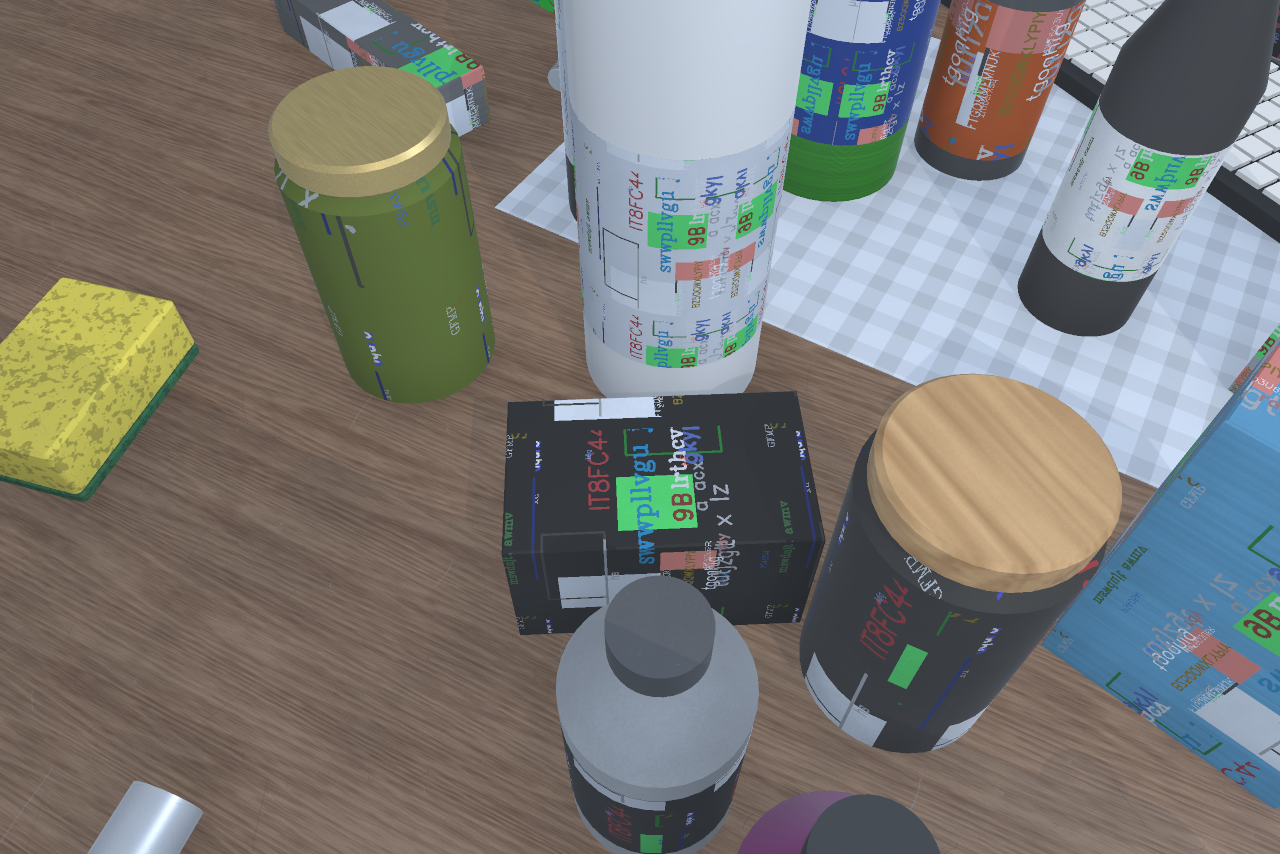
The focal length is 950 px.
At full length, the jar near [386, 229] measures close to 152 mm.
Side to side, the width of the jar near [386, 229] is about 73 mm.
